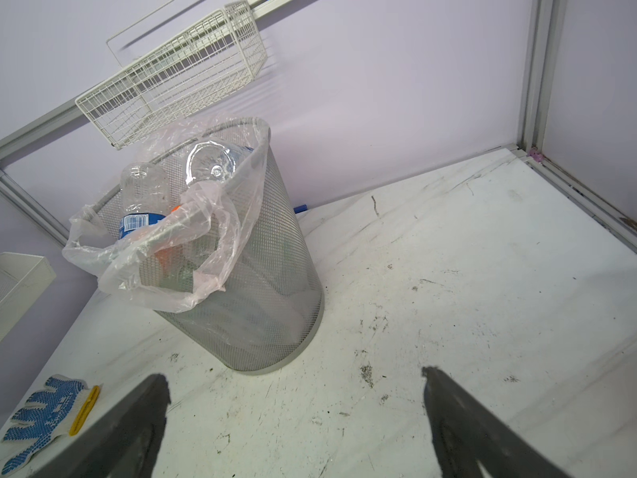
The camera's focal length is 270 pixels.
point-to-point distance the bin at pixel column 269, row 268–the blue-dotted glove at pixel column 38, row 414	602 mm.
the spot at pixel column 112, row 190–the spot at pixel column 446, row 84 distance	608 mm.
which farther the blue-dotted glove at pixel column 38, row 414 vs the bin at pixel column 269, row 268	The blue-dotted glove.
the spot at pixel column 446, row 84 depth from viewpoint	536 mm.
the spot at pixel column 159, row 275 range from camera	218 mm.
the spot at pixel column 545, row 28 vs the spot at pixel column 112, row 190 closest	The spot at pixel column 112, row 190.
